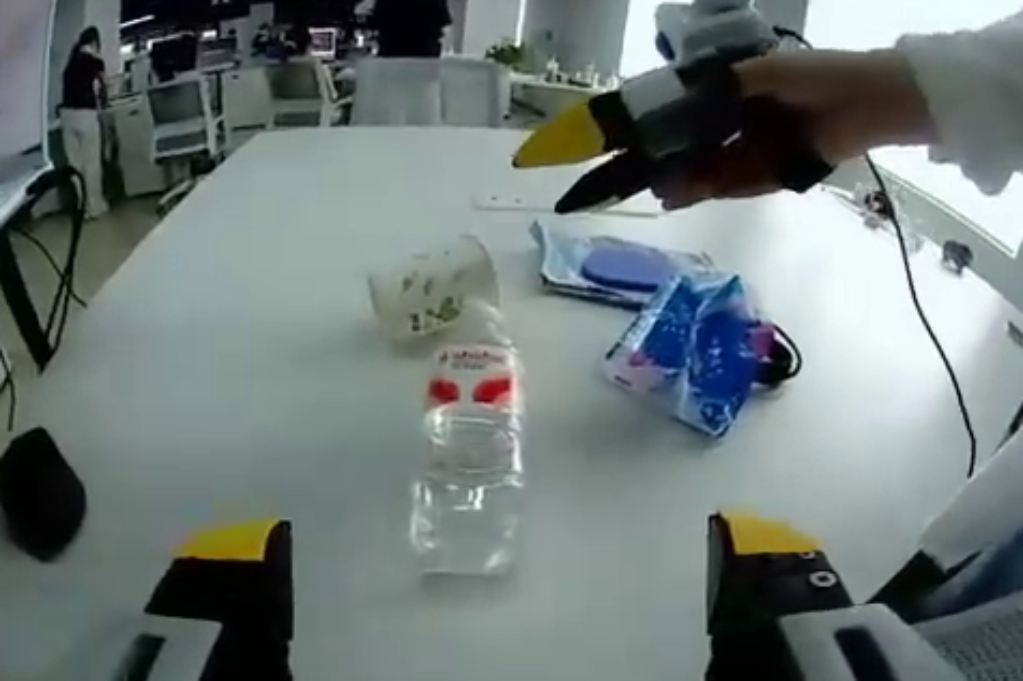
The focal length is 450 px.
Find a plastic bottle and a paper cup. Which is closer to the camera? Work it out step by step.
Plastic bottle: pixel (465, 523), depth ≈ 21.3 cm
Paper cup: pixel (422, 295), depth ≈ 31.2 cm
Depths: 21.3 < 31.2
Answer: plastic bottle
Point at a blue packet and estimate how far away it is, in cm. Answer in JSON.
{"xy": [684, 355], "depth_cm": 29.1}
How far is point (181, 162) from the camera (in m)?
2.327
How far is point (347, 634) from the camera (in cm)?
15.8
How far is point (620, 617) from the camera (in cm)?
17.8
